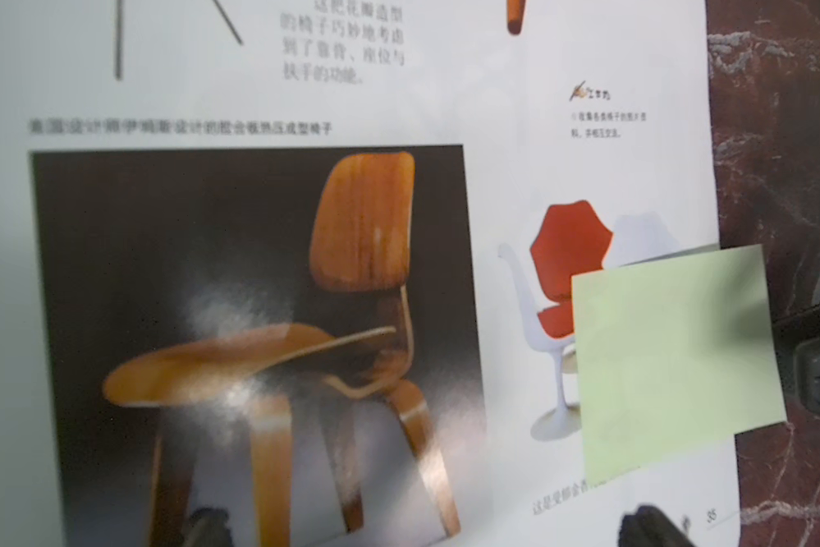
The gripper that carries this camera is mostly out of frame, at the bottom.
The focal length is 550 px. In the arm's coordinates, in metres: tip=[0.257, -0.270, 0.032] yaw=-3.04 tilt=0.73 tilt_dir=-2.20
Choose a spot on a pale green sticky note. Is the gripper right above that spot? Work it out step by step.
Pale green sticky note: pixel (680, 377)
Where the gripper would land: (374, 485)
Error right in the image: about 0.098 m
Error up in the image: about 0.008 m
Image right, in the arm's axes = (cos(yaw), sin(yaw)) = (cos(-3.04), sin(-3.04)) = (-0.995, -0.101)
Image up, in the arm's axes = (-sin(yaw), cos(yaw)) = (0.101, -0.995)
Move = error right * image right + error up * image up = 0.098 * (-0.995, -0.101) + 0.008 * (0.101, -0.995) = (-0.097, -0.018) m
Target = tip + move = (0.257, -0.270) + (-0.097, -0.018) = (0.160, -0.288) m
Distance to move = sqrt((-0.097)^2 + (-0.018)^2) = 0.099 m
Lined up (within 0.02 m)? 0.099 >= 0.02, so no
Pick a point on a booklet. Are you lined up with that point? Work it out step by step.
Booklet: pixel (176, 83)
Where the gripper would land: (374, 485)
Error right in the image: about -0.038 m
Error up in the image: about 0.071 m
Image right, in the arm's axes = (cos(yaw), sin(yaw)) = (cos(-3.04), sin(-3.04)) = (-0.995, -0.101)
Image up, in the arm's axes = (-sin(yaw), cos(yaw)) = (0.101, -0.995)
Move = error right * image right + error up * image up = -0.038 * (-0.995, -0.101) + 0.071 * (0.101, -0.995) = (0.045, -0.067) m
Target = tip + move = (0.257, -0.270) + (0.045, -0.067) = (0.302, -0.337) m
Distance to move = sqrt(0.045^2 + (-0.067)^2) = 0.081 m
Lined up (within 0.02 m)? 0.081 >= 0.02, so no
